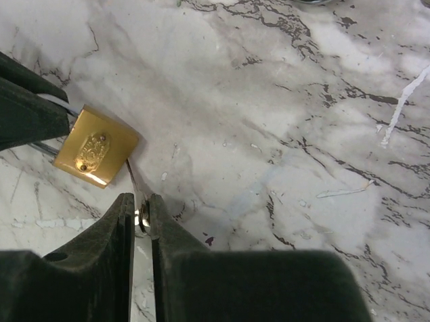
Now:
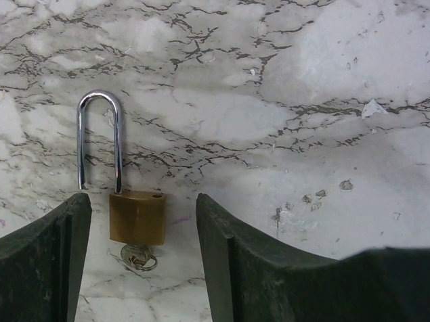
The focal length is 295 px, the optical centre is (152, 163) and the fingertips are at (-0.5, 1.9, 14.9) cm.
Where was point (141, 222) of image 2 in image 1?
out of view
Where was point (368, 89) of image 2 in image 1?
out of view
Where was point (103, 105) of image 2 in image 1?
out of view
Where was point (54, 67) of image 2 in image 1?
out of view
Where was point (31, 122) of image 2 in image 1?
[389, 239]
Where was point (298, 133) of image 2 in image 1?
out of view
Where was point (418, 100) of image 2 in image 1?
out of view
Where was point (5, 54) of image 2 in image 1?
[412, 139]
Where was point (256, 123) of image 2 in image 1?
out of view
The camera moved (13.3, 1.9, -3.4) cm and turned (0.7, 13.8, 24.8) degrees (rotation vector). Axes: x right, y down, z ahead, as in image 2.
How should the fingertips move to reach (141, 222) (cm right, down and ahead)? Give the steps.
Same point in image 1: out of view, so can't triangulate
Estimated depth ≈ 14.9 cm
Right of the camera = (x - centre x) · depth / focal length = (141 - 152) · 14.9 / 295 = -0.6 cm
Down from the camera = (y - centre y) · depth / focal length = (222 - 163) · 14.9 / 295 = 3.0 cm
Offset = (right, down, depth) - fingertips = (-0.6, 3.0, 14.9) - (-0.5, 1.9, 14.9) = (-0.1, 1.1, 0.0) cm
Between the fingers? yes
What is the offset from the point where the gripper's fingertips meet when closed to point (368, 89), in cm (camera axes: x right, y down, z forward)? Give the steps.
Same point in image 1: out of view, so can't triangulate
Estimated depth ≈ 13.2 cm
Right of the camera ≈ 9.8 cm
Down from the camera ≈ -3.4 cm
Offset = (right, down, depth) - fingertips = (9.8, -3.4, 13.2) - (-0.5, 1.9, 14.9) = (10.3, -5.3, -1.7) cm
Between the fingers? no
